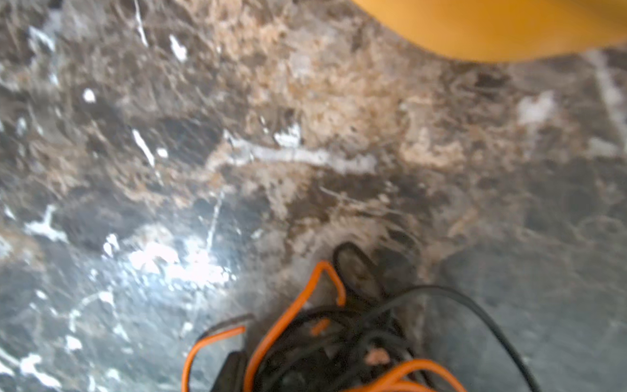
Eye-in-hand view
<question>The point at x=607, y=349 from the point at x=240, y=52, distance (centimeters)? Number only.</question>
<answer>12.2</answer>
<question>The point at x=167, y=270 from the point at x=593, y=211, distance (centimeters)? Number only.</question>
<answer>11.5</answer>
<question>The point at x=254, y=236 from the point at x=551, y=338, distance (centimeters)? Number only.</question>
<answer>8.4</answer>
